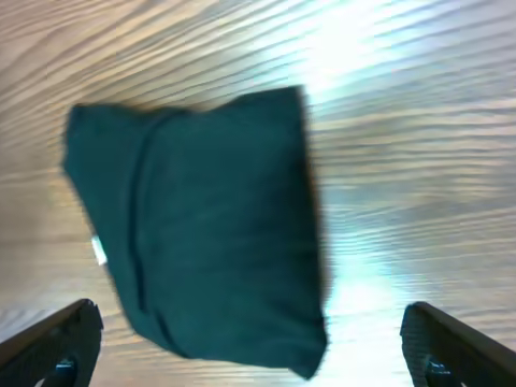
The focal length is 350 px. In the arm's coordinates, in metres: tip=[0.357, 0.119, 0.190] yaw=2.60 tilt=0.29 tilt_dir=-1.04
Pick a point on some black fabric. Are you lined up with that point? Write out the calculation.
Black fabric: at (190, 177)
Going straight down, the gripper lands at: (314, 166)
Offset right in the picture ≈ -0.093 m
Offset up in the picture ≈ -0.008 m
Picture right, in the arm's axes = (cos(yaw), sin(yaw)) = (cos(2.60), sin(2.60)) = (-0.857, 0.516)
Picture up, in the arm's axes = (-sin(yaw), cos(yaw)) = (-0.516, -0.857)
Move = offset right * picture right + offset up * picture up = -0.093 * (-0.857, 0.516) + (-0.008) * (-0.516, -0.857) = (0.084, -0.041) m
New position = tip + move = (0.357, 0.119) + (0.084, -0.041) = (0.441, 0.078) m
Length of the move = sqrt(0.084^2 + (-0.041)^2) = 0.093 m
Lined up (within 0.02 m)? 0.093 >= 0.02, so no
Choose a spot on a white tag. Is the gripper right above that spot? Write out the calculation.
White tag: at (101, 259)
Going straight down, the gripper lands at: (314, 166)
Offset right in the picture ≈ -0.212 m
Offset up in the picture ≈ -0.111 m
Picture right, in the arm's axes = (cos(yaw), sin(yaw)) = (cos(2.60), sin(2.60)) = (-0.857, 0.516)
Picture up, in the arm's axes = (-sin(yaw), cos(yaw)) = (-0.516, -0.857)
Move = offset right * picture right + offset up * picture up = -0.212 * (-0.857, 0.516) + (-0.111) * (-0.516, -0.857) = (0.239, -0.014) m
New position = tip + move = (0.357, 0.119) + (0.239, -0.014) = (0.596, 0.105) m
Length of the move = sqrt(0.239^2 + (-0.014)^2) = 0.239 m
Lined up (within 0.02 m)? 0.239 >= 0.02, so no
